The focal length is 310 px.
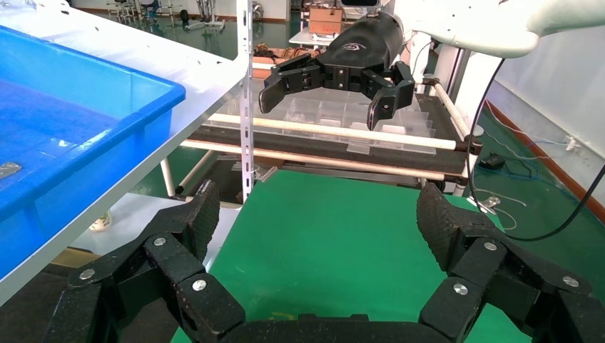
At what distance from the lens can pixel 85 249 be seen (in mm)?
675

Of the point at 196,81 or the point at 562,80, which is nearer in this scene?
the point at 196,81

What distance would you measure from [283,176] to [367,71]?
0.486m

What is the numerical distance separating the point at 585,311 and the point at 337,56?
0.927ft

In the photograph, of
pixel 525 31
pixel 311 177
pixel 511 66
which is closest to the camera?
pixel 525 31

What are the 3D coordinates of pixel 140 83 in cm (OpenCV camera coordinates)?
(-18.6, -10.5, 35.4)

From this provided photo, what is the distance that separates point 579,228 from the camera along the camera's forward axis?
1.818 m

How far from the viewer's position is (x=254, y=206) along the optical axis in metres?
0.665

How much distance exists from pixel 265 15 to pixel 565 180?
4.526m

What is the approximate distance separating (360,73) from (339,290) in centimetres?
35.2

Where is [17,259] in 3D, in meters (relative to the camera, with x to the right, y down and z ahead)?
(-0.188, 0.055, 0.203)

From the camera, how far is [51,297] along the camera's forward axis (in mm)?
529

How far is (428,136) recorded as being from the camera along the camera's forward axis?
3.119ft

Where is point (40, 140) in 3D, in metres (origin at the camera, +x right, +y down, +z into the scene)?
(-0.280, -0.037, 0.327)

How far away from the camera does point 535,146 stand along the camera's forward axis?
95.13 inches

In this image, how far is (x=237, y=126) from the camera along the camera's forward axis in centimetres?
98.5

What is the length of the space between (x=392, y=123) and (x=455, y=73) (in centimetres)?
89.2

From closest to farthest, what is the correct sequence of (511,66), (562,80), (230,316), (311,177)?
(230,316), (311,177), (562,80), (511,66)

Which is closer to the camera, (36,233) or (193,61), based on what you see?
(36,233)

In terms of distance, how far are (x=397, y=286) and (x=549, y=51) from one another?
2770 millimetres

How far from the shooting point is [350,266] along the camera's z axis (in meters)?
0.548

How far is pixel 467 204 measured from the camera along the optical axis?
697 millimetres
